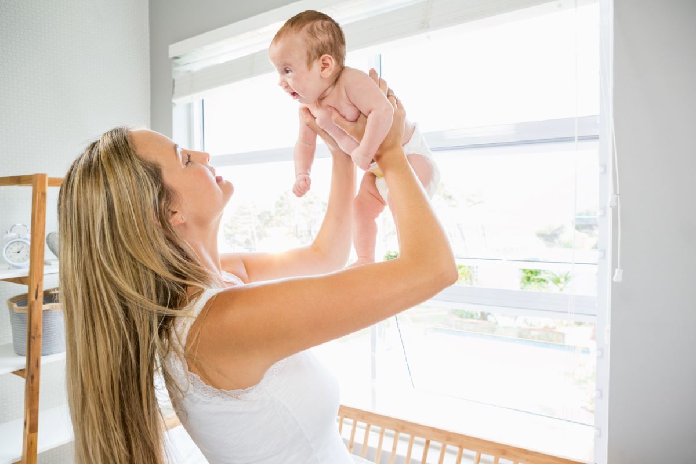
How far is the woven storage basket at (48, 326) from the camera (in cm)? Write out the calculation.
Endpoints: (45, 289), (53, 354)
Real size ≈ 29.7 cm
Size in pixels = √((53 - 45)² + (354 - 289)²) = 65 px
Focal length ≈ 440 px
Distance from the camera = focal length × real size / size in pixels = 440 × 29.7 / 65 = 201.0 cm
